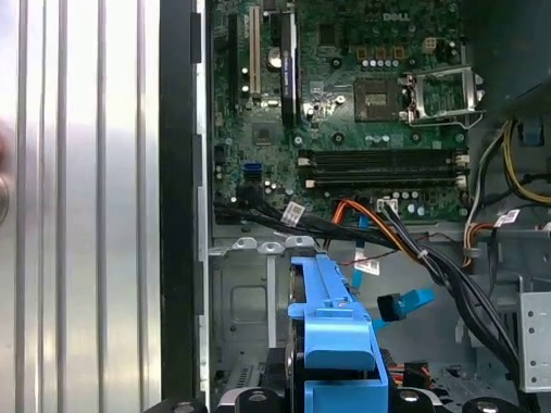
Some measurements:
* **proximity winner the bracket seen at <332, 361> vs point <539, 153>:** The bracket seen at <332, 361>
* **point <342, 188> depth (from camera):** 40.2 centimeters
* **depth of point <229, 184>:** 41.2 centimeters
